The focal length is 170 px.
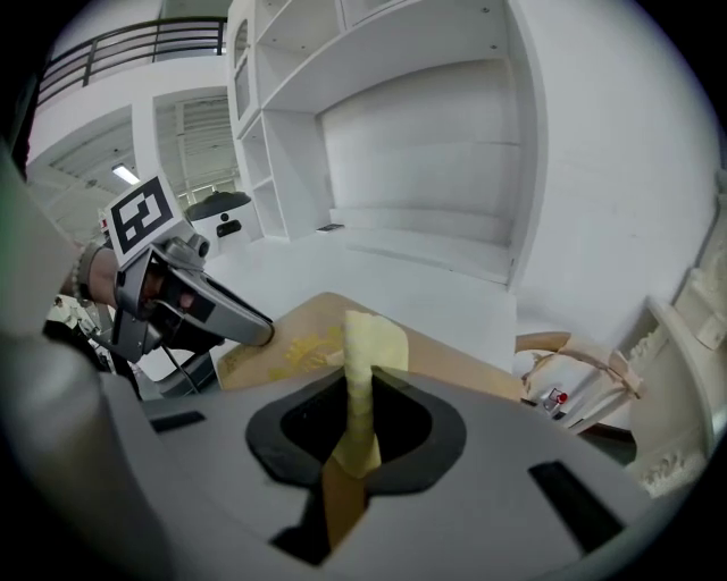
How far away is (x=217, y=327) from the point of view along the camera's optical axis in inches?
4.47

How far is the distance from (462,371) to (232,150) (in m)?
5.37

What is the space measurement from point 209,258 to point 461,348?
128.3cm

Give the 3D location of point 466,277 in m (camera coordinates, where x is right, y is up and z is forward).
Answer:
(0.191, 0.014, 0.293)

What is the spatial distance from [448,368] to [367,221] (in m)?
0.62

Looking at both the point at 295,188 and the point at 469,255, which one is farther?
the point at 295,188

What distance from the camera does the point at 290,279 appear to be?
1.191 feet

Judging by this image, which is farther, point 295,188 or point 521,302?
point 295,188

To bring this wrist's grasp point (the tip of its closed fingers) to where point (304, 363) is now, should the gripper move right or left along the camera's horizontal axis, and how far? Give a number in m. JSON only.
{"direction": "left", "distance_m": 0.042}

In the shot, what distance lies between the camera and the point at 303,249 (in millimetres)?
536

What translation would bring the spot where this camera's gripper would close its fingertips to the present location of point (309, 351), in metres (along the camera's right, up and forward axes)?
(-0.041, -0.005, 0.033)

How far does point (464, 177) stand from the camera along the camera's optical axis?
15.17 inches

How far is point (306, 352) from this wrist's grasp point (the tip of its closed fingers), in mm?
55

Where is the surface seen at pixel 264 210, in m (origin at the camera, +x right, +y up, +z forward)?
(-0.489, 0.365, 0.731)

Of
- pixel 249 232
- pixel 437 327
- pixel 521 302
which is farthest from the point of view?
pixel 249 232

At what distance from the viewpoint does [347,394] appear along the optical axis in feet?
0.29

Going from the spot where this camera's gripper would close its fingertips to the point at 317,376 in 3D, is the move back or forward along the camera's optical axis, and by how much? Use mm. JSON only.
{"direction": "back", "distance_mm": 18}

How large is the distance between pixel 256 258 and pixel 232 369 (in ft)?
1.66

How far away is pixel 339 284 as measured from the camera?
321 mm

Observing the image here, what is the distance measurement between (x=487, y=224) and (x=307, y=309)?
1.581 feet

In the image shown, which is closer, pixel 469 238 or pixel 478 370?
pixel 478 370

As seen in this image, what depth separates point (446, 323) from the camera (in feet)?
0.68

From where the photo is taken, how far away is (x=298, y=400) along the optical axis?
6.0 cm

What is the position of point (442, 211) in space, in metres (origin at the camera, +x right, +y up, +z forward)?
(0.232, 0.217, 0.458)

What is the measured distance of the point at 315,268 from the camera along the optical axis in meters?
0.40

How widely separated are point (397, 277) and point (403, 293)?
0.05 meters

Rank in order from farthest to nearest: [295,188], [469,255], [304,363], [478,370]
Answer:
[295,188]
[469,255]
[304,363]
[478,370]
